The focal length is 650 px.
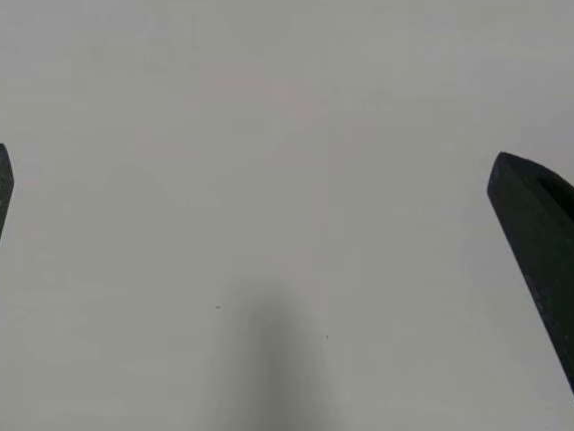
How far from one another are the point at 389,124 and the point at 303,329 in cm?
9.5

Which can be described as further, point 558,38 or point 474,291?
point 558,38

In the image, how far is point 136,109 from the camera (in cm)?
24.6

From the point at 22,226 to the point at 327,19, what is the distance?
0.163 m

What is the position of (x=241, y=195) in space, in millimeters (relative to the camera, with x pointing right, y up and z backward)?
(-16, 7, -223)

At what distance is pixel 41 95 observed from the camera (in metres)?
0.247

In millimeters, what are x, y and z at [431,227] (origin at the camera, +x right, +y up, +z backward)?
(46, -4, -221)

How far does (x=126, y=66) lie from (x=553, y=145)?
167 mm

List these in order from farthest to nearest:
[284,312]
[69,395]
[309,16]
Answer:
[309,16] → [284,312] → [69,395]

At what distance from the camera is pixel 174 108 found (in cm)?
24.8

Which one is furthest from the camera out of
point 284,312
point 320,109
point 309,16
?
point 309,16

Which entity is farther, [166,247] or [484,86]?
[484,86]

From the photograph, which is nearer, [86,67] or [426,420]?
[426,420]

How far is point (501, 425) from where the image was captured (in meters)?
0.181

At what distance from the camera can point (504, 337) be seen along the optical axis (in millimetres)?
198

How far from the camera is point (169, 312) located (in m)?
0.192

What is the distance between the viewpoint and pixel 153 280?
19.9 cm

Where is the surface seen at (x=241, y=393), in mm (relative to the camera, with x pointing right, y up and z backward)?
(-13, -49, -180)

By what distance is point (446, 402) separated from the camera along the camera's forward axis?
0.603 feet

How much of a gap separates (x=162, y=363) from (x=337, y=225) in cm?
7.4

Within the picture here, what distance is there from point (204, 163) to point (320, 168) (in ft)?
0.136

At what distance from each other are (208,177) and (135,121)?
40mm

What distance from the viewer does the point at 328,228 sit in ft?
0.714
